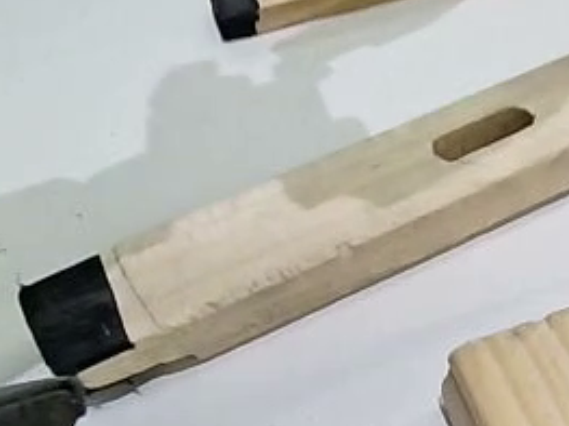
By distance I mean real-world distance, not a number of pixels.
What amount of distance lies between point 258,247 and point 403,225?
1.52 inches

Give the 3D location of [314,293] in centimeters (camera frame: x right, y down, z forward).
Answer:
(0.8, 2.1, 17.7)

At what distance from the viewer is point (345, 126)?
235 mm

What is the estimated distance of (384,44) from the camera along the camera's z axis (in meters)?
0.26

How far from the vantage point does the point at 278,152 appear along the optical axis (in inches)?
9.14

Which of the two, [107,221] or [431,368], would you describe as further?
[107,221]

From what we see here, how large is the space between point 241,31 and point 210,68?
0.066 ft

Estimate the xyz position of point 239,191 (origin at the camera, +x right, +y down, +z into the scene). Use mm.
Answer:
(-14, -6, 222)

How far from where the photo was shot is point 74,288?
179mm

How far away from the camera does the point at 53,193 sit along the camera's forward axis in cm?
23.8

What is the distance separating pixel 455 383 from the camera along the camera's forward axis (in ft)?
0.47

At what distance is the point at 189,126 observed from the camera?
0.820ft

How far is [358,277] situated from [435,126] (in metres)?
0.05

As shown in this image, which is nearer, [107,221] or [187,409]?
[187,409]

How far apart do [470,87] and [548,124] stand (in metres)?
0.05

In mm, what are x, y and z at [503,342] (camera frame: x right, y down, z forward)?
(50, 29, 143)

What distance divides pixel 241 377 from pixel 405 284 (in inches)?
2.03

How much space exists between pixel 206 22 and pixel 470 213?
15.6 cm

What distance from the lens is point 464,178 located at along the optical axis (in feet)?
0.60

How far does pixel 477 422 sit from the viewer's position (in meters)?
0.13

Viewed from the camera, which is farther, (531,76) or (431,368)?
(531,76)
